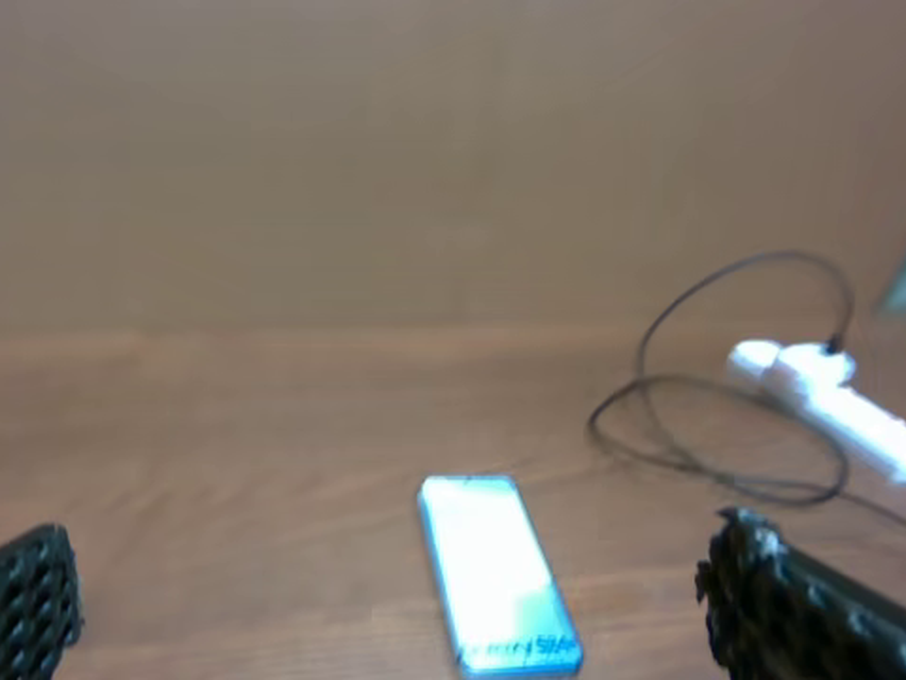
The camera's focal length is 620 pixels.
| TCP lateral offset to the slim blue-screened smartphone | right 8.3 cm |
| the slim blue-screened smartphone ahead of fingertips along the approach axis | 19.4 cm |
